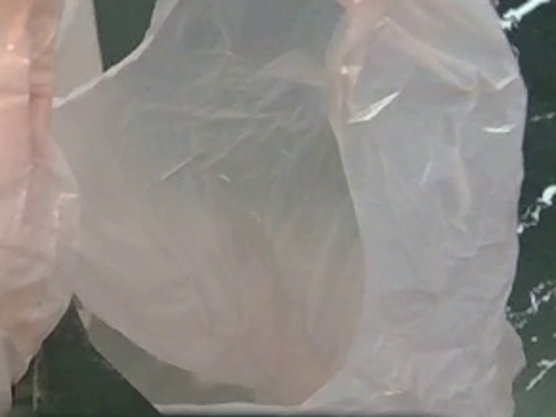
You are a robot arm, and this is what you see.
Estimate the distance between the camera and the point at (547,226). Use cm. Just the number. 50.5
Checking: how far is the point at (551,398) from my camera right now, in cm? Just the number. 46.7
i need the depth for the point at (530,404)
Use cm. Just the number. 46.6
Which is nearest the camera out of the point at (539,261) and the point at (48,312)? point at (48,312)
